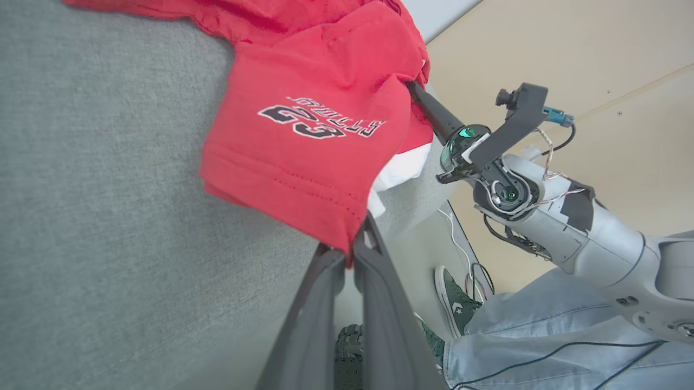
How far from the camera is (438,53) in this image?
1.056 metres

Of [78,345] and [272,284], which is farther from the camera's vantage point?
[272,284]

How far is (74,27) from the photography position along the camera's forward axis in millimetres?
126

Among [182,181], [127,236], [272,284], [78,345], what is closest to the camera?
[78,345]

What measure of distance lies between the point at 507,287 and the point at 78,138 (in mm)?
1360

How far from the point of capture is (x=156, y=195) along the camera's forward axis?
14.0cm

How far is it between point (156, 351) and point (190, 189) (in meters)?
0.088

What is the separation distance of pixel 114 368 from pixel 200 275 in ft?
0.180

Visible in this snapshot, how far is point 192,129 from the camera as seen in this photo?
0.163 m

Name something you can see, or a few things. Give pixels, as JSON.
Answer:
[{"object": "garment", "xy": [315, 135]}]

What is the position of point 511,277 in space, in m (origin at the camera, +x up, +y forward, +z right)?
(-0.310, 1.106, 0.711)

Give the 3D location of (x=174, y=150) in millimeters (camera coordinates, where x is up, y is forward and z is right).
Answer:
(33, 152, -102)

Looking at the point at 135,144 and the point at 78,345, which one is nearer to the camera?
the point at 78,345

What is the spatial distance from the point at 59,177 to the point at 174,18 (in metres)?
0.132

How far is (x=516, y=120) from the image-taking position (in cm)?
21.7

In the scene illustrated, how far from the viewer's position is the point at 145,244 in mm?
131

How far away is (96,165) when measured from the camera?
0.122 m

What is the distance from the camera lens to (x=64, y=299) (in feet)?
0.339
